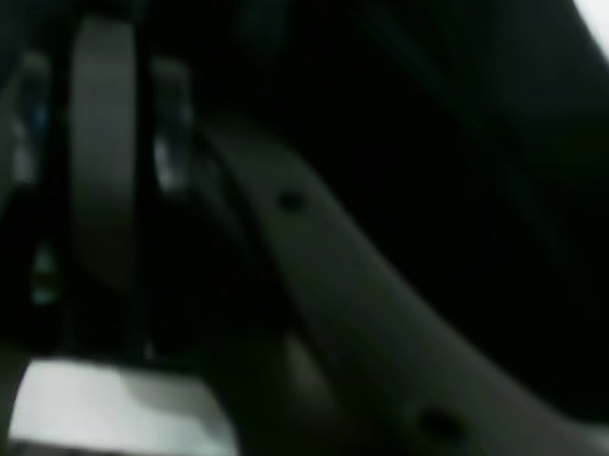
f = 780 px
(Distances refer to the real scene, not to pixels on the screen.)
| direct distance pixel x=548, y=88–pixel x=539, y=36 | 0.4 inches. |
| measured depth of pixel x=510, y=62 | 6.1 inches. |
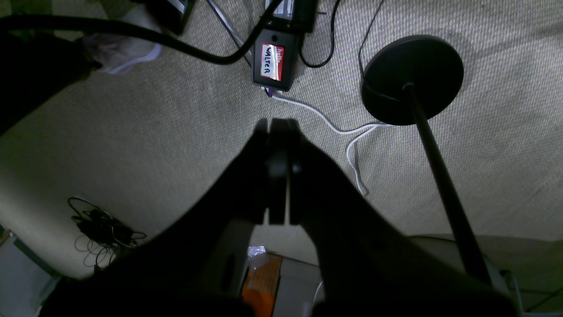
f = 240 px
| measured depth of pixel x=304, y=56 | 19.6 inches. |
